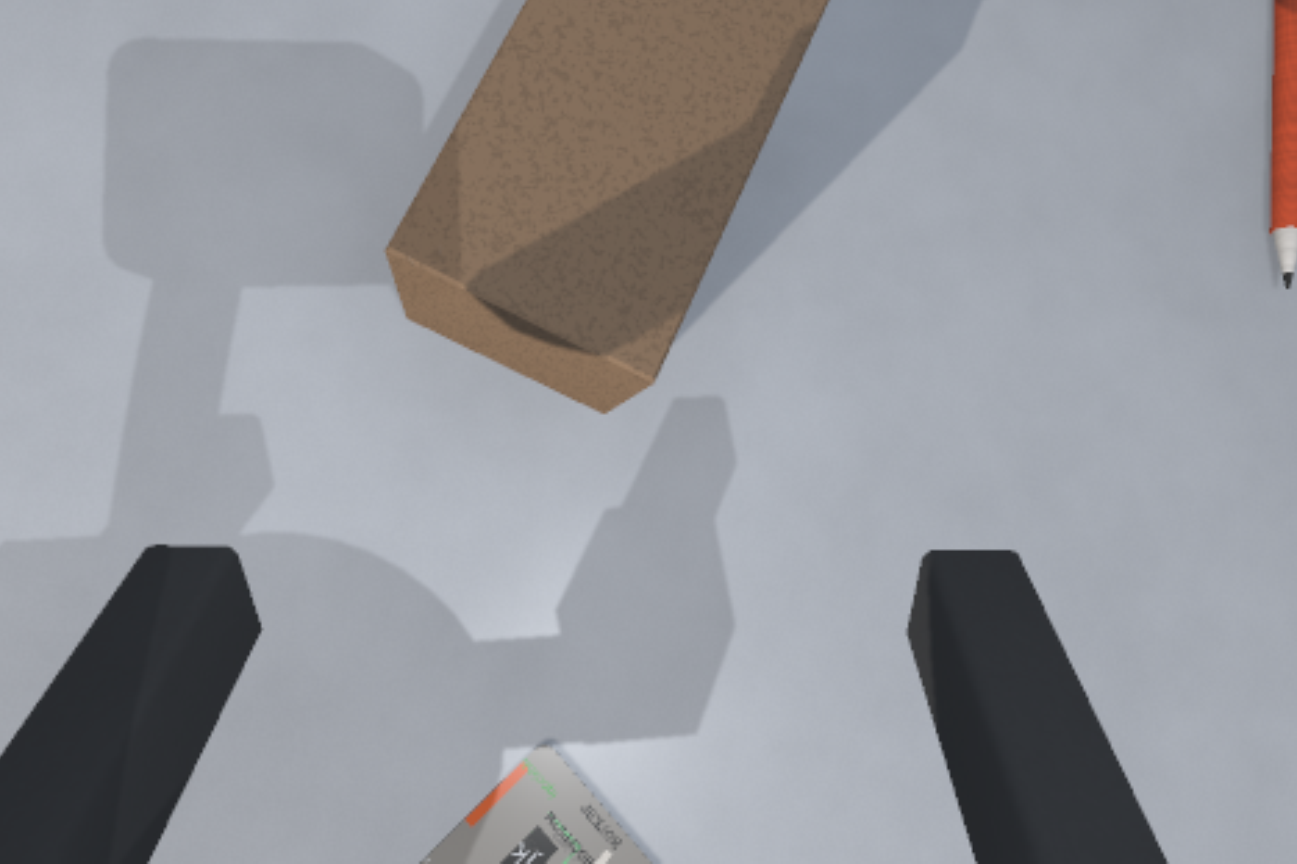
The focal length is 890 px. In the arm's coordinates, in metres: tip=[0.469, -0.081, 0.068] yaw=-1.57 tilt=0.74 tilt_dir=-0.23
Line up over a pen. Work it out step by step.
Pen: at (1290, 98)
Spot straight below the gripper: (531, 551)
Offset right in the picture: about 0.236 m
Offset up in the picture: about 0.141 m
Picture right, in the arm's axes = (cos(yaw), sin(yaw)) = (cos(-1.57), sin(-1.57)) = (0.001, -1.000)
Picture up, in the arm's axes = (-sin(yaw), cos(yaw)) = (1.000, 0.001)
Move = offset right * picture right + offset up * picture up = 0.236 * (0.001, -1.000) + 0.141 * (1.000, 0.001) = (0.141, -0.236) m
New position = tip + move = (0.469, -0.081) + (0.141, -0.236) = (0.610, -0.317) m
Length of the move = sqrt(0.141^2 + (-0.236)^2) = 0.275 m
Lined up to begin with (within 0.02 m)? 0.275 >= 0.02, so no
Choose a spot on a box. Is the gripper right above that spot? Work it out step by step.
Box: at (609, 140)
Spot straight below the gripper: (531, 551)
Offset right in the picture: about 0.008 m
Offset up in the picture: about 0.082 m
Picture right, in the arm's axes = (cos(yaw), sin(yaw)) = (cos(-1.57), sin(-1.57)) = (0.001, -1.000)
Picture up, in the arm's axes = (-sin(yaw), cos(yaw)) = (1.000, 0.001)
Move = offset right * picture right + offset up * picture up = 0.008 * (0.001, -1.000) + 0.082 * (1.000, 0.001) = (0.082, -0.008) m
New position = tip + move = (0.469, -0.081) + (0.082, -0.008) = (0.551, -0.089) m
Length of the move = sqrt(0.082^2 + (-0.008)^2) = 0.082 m
Lined up (within 0.02 m)? 0.082 >= 0.02, so no
